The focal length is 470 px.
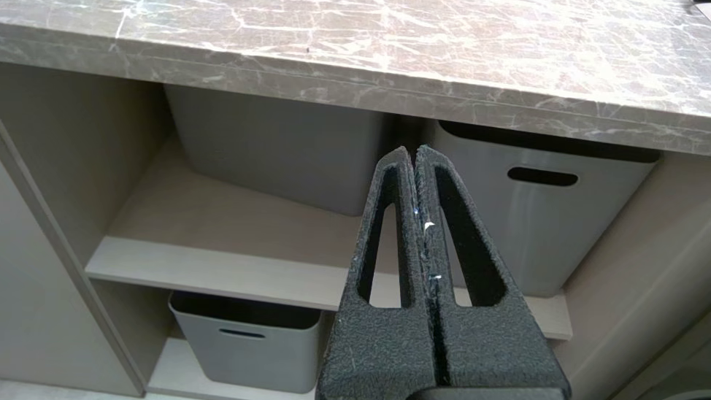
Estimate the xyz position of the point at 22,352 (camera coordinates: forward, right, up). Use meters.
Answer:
(0.891, -0.610, -0.280)

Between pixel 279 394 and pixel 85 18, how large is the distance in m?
0.836

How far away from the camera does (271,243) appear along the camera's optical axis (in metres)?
0.755

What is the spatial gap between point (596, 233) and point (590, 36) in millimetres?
279

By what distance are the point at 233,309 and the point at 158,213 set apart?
20.9cm

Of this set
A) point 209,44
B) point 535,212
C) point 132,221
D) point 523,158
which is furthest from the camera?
point 132,221

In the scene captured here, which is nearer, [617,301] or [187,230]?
[617,301]

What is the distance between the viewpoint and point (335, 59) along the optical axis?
0.351m

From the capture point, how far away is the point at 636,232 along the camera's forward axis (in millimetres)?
542

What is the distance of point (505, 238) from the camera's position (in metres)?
0.612

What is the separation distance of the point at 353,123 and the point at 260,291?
278 mm

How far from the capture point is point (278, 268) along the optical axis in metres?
0.724

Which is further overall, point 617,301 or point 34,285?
point 34,285

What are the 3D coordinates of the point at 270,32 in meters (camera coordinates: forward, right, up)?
(0.373, -0.068, 0.134)

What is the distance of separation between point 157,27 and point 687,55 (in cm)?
45.9

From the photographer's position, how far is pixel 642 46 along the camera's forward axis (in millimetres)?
411

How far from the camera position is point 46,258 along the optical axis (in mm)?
658

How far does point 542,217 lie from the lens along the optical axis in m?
0.572

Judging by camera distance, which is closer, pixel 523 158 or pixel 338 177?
pixel 523 158

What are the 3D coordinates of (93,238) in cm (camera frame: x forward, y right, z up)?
(70.5, -38.4, -5.6)

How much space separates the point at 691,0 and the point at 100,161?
795 mm

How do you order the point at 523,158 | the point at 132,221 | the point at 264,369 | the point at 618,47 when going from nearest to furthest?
the point at 618,47 → the point at 523,158 → the point at 132,221 → the point at 264,369

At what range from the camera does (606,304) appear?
1.989ft
